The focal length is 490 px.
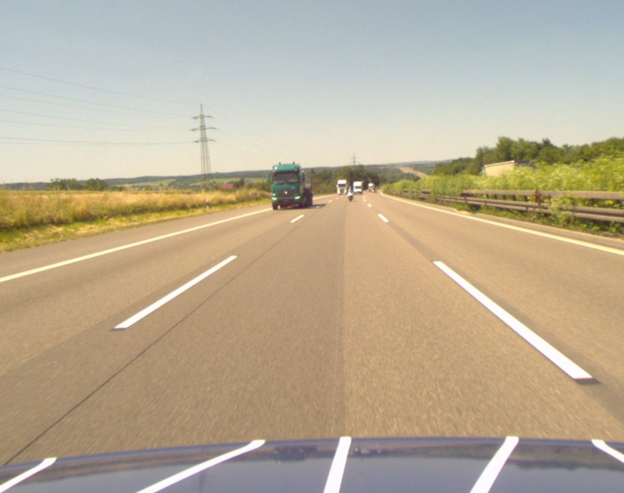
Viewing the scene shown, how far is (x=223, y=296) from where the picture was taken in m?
8.03

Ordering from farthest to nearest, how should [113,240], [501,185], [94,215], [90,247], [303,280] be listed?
[94,215] > [501,185] > [113,240] > [90,247] > [303,280]

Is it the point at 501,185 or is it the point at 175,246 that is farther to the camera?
the point at 501,185

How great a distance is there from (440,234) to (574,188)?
14.3ft

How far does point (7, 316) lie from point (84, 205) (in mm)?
20069

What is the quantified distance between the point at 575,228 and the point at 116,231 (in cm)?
1891

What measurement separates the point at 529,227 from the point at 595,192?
9.86 feet

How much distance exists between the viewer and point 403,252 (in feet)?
39.4

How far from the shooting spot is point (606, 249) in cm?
1092

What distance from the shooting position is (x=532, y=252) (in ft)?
36.1

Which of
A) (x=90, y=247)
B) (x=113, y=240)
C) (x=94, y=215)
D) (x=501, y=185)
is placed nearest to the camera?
(x=90, y=247)

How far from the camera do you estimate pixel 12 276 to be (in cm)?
1141

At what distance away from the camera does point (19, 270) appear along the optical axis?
40.5ft

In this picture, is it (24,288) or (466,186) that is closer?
(24,288)

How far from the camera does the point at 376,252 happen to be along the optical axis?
489 inches

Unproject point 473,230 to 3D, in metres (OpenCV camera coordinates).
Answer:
(5.56, -0.58, 16.46)

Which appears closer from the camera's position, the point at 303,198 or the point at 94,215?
the point at 94,215

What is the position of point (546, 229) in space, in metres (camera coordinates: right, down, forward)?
(7.25, -0.56, 14.66)

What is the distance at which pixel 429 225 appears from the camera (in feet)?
61.9

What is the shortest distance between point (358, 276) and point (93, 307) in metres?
4.40

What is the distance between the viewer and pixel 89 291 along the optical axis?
9132 mm

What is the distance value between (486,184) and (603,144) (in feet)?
143

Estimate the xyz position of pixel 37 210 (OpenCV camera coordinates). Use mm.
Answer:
(-11743, -1687, 22195)
